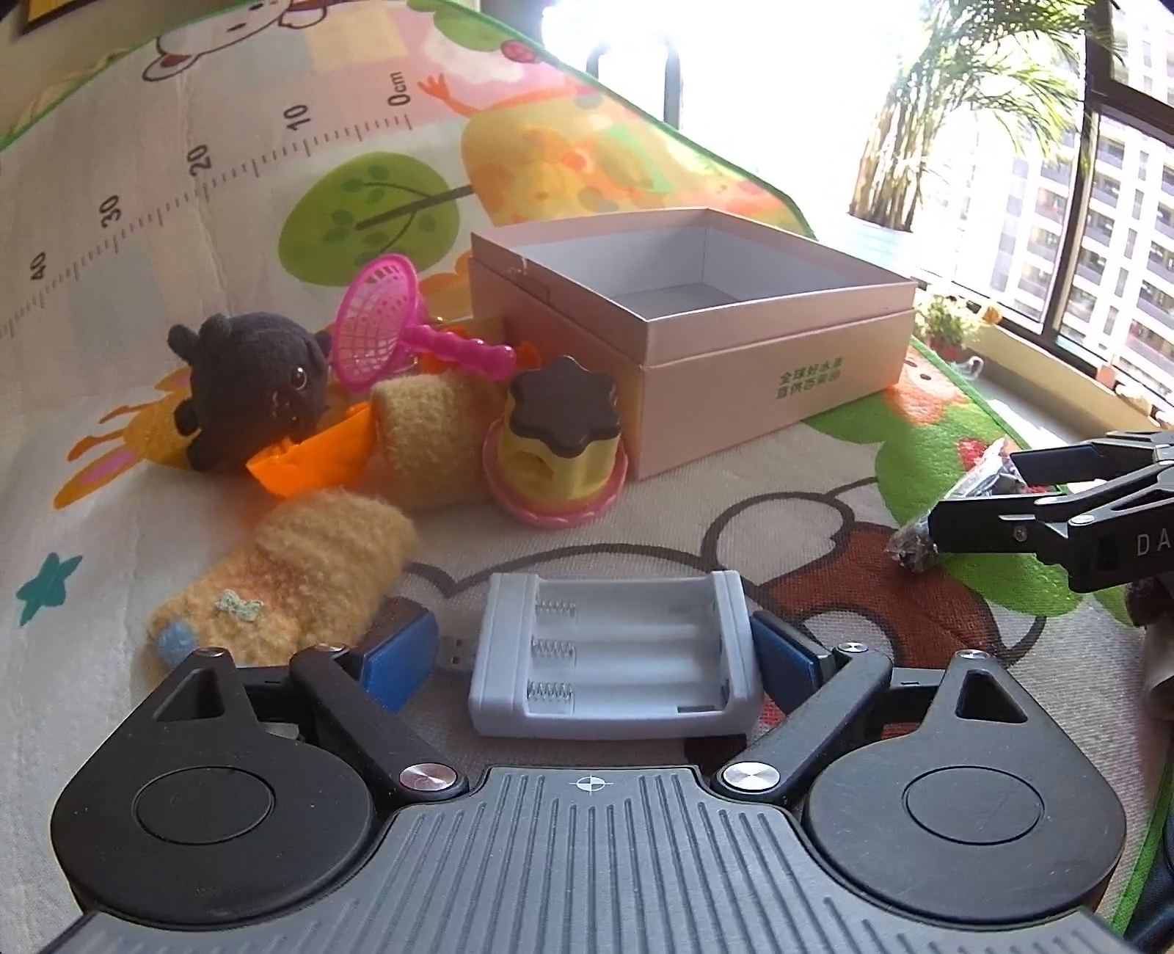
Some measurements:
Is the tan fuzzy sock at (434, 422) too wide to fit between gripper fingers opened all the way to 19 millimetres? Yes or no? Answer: Yes
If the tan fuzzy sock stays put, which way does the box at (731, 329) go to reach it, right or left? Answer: left
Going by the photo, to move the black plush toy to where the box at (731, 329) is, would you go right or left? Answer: right
